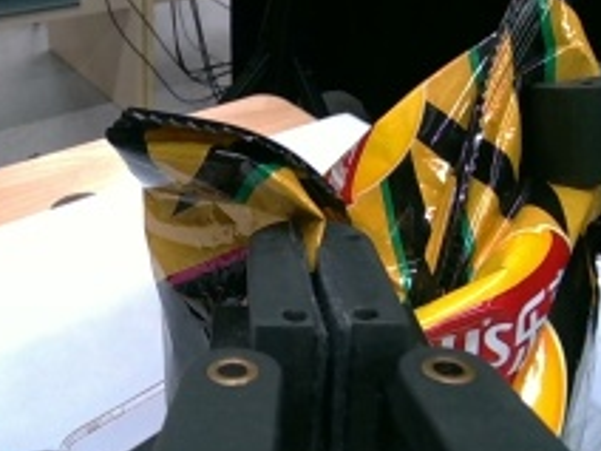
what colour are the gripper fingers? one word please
black

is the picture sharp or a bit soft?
it's a bit soft and grainy, with some glare on the shiny plastic.

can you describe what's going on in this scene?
a dark two-fingered gripper is holding the edge of a shiny, crinkled wrapper with a bold pattern. more of the wrapping, with some big lettering on it, is on the right. a pale work surface is on the left, and there are loose cables in the background.

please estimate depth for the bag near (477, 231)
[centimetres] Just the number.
14.5

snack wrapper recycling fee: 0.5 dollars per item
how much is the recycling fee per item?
0.5 dollars

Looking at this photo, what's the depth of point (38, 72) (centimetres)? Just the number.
183.0

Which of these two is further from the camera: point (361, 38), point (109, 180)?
point (361, 38)

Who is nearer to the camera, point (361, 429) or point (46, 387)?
point (361, 429)

